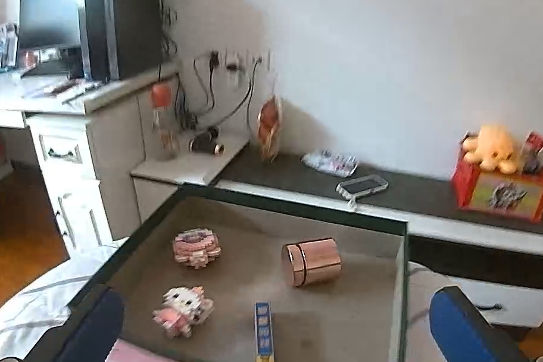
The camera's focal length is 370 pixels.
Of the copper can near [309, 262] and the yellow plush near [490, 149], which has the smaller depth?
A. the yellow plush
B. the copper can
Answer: B. the copper can
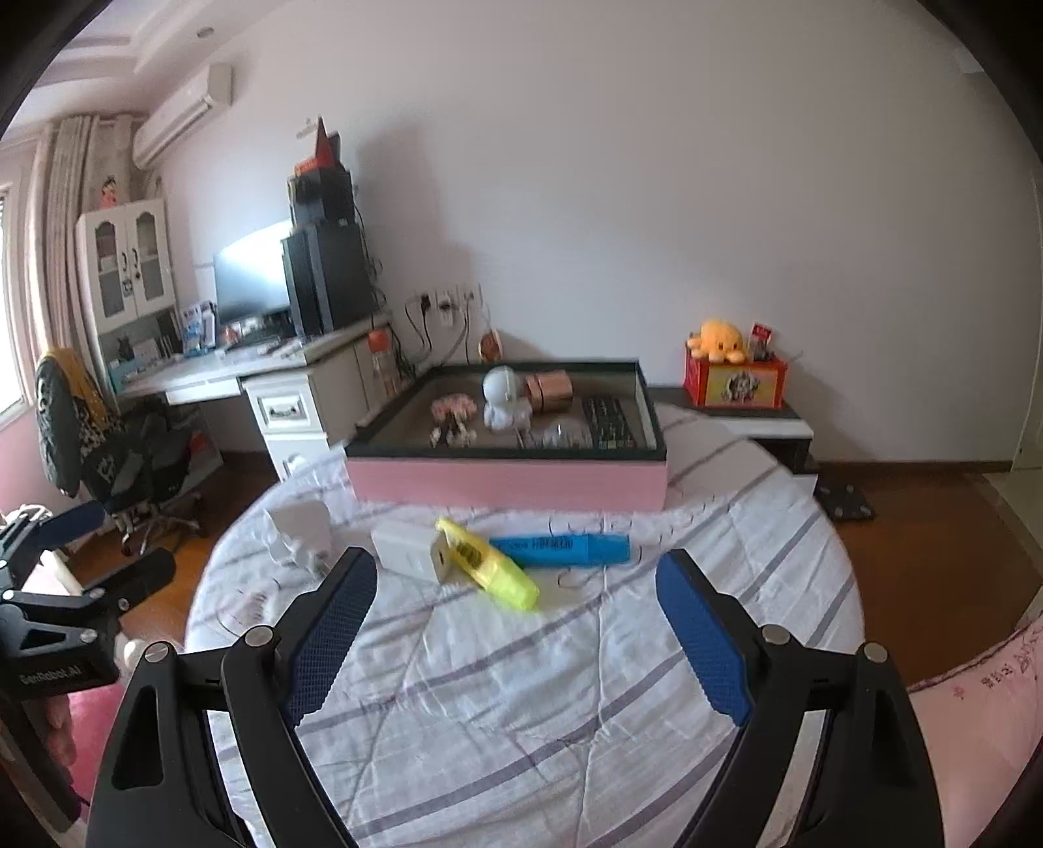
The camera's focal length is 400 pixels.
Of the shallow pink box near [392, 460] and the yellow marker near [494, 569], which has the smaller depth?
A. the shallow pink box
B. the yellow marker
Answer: B. the yellow marker
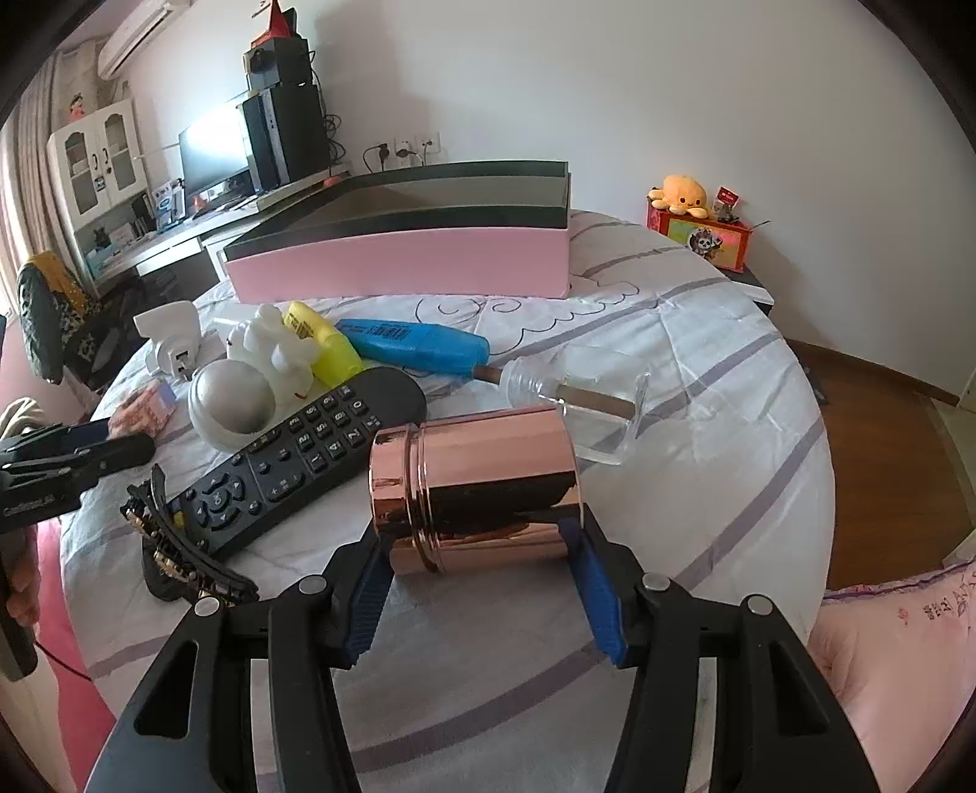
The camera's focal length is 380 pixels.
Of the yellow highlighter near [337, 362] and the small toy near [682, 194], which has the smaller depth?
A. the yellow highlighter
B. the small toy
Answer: A. the yellow highlighter
